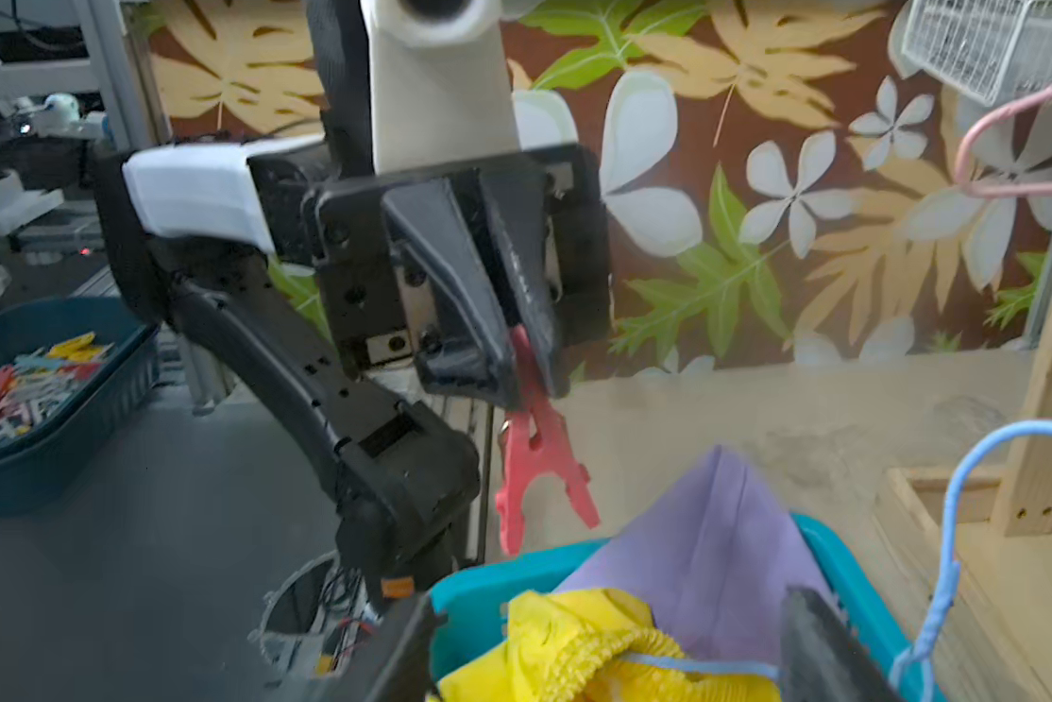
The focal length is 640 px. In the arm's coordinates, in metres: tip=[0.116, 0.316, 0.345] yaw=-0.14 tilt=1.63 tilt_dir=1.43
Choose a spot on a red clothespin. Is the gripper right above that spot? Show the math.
Red clothespin: pixel (540, 452)
Where the gripper would land: below the picture
Offset right in the picture ≈ -0.018 m
Offset up in the picture ≈ 0.067 m
Picture right, in the arm's axes = (cos(yaw), sin(yaw)) = (cos(-0.14), sin(-0.14)) = (0.990, -0.140)
Picture up, in the arm's axes = (-sin(yaw), cos(yaw)) = (0.140, 0.990)
Move = offset right · picture right + offset up · picture up = -0.018 · (0.990, -0.140) + 0.067 · (0.140, 0.990) = (-0.008, 0.069) m
New position = tip + move = (0.116, 0.316) + (-0.008, 0.069) = (0.108, 0.385) m
Distance to move = √((-0.008)² + 0.069²) = 0.069 m
Lined up (within 0.02 m)? 0.069 ≥ 0.02, so no
